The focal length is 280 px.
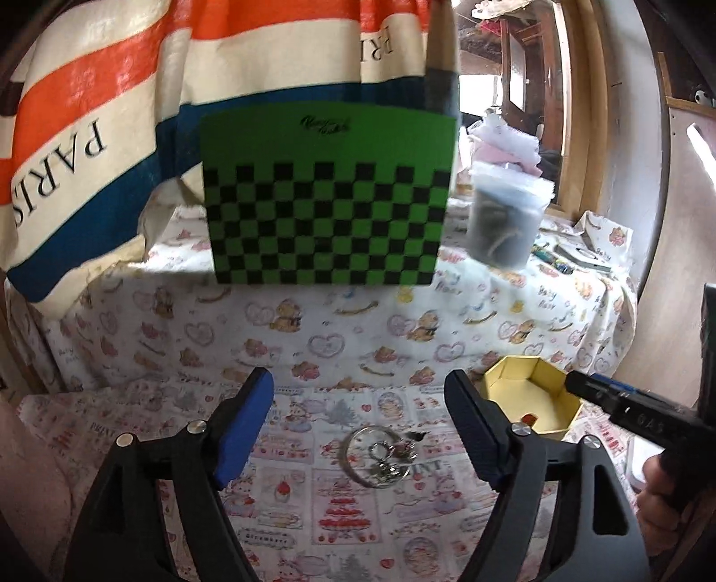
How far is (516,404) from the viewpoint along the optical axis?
269 mm

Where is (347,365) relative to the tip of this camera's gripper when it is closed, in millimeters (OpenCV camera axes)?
(-9, 35, 154)

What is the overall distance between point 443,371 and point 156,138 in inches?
14.31

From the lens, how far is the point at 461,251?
28.8 centimetres

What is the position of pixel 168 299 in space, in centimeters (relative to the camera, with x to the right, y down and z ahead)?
(-18.3, 0.0, 22.4)

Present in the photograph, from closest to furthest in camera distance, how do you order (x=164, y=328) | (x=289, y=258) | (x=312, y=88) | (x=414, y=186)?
(x=414, y=186), (x=289, y=258), (x=312, y=88), (x=164, y=328)

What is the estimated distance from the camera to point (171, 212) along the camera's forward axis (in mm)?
204

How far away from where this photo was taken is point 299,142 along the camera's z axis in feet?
0.491

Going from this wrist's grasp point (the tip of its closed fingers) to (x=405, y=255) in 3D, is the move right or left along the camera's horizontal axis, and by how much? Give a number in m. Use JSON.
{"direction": "right", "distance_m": 0.036}

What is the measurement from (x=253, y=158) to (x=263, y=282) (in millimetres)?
94

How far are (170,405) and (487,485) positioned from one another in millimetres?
335

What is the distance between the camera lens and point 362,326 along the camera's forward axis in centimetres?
25.8

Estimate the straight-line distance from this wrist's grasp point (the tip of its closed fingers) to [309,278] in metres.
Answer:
0.096

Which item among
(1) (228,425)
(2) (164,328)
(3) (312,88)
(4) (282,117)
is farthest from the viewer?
(2) (164,328)

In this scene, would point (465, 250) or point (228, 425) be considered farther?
point (465, 250)

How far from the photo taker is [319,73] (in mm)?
206

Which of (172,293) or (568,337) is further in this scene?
(568,337)

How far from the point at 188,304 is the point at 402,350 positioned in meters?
0.220

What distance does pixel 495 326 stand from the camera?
0.275 metres

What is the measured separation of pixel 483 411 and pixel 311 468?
0.612 ft

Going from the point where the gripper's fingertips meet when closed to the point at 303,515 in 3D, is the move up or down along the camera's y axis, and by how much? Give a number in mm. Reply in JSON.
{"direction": "down", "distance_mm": 137}

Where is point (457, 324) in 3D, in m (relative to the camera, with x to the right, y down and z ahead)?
(0.103, 0.026, 0.267)

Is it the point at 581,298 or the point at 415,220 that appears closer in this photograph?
the point at 415,220

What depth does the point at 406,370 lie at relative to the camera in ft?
0.962

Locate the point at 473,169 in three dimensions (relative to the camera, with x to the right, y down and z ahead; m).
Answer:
(0.121, -0.134, 0.244)

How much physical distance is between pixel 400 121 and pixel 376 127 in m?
0.016

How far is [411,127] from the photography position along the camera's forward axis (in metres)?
0.150
